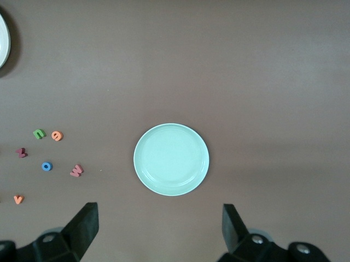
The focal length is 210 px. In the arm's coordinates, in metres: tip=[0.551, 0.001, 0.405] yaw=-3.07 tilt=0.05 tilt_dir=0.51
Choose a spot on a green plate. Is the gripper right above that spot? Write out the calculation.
Green plate: at (171, 159)
Going straight down, the gripper lands at: (177, 133)
Gap right in the image ≈ -0.018 m
Gap up in the image ≈ -0.070 m
Image right, in the arm's axes = (cos(yaw), sin(yaw)) = (cos(-3.07), sin(-3.07)) = (-0.997, -0.072)
Image up, in the arm's axes = (-sin(yaw), cos(yaw)) = (0.072, -0.997)
Move = gap right × image right + gap up × image up = -0.018 × (-0.997, -0.072) + (-0.070) × (0.072, -0.997) = (0.013, 0.071) m
Goal = tip + move = (0.551, 0.001) + (0.013, 0.071) = (0.564, 0.072) m
Distance to move = √(0.013² + 0.071²) = 0.072 m
Lined up (within 0.02 m)? 0.072 ≥ 0.02, so no
